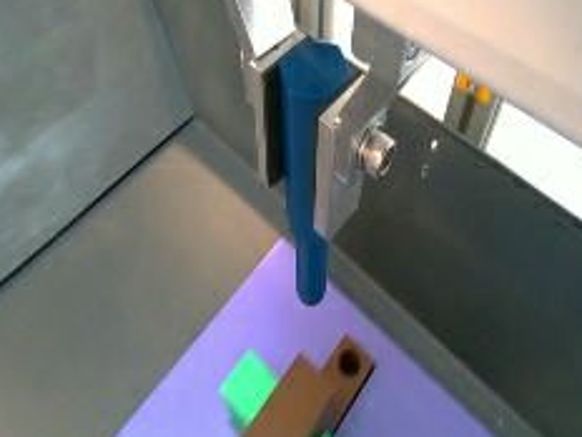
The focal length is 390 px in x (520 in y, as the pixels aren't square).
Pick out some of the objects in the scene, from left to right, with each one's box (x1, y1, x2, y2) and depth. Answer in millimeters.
green block: [221, 352, 278, 429], 275 mm
brown block with holes: [321, 337, 374, 432], 342 mm

